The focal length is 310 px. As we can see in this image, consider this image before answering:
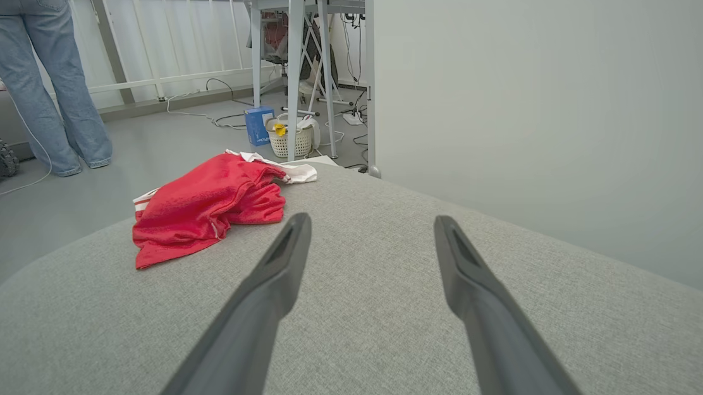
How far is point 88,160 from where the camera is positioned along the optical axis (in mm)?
1630

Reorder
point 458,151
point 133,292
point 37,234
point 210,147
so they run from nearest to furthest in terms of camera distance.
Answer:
1. point 133,292
2. point 458,151
3. point 37,234
4. point 210,147

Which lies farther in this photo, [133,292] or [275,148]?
[275,148]

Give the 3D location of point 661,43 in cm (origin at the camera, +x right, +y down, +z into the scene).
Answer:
(37.2, -18.5, 34.3)

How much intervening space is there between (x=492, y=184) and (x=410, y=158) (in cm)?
19.5

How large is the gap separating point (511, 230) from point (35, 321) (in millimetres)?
478

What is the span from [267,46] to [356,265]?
236.3 centimetres

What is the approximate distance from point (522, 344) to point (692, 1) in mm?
494

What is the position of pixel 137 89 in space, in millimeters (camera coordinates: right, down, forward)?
(-1618, -819, 2360)

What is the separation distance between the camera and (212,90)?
269.3 cm

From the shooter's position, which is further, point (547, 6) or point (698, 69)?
point (547, 6)

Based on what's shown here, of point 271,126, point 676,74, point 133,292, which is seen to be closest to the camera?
point 133,292

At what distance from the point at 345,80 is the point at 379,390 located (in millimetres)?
2674

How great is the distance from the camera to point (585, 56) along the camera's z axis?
40.6cm

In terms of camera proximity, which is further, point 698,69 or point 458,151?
point 458,151

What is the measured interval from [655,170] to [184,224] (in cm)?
59.3

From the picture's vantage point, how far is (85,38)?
2097mm

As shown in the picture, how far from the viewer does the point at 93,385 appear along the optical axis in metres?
0.217

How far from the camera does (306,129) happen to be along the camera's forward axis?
4.691 ft

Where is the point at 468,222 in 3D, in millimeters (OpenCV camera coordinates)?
(137, 30, 361)

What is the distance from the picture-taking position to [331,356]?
0.217 m

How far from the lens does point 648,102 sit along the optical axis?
1.223 feet

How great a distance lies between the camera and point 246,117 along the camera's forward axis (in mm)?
1591
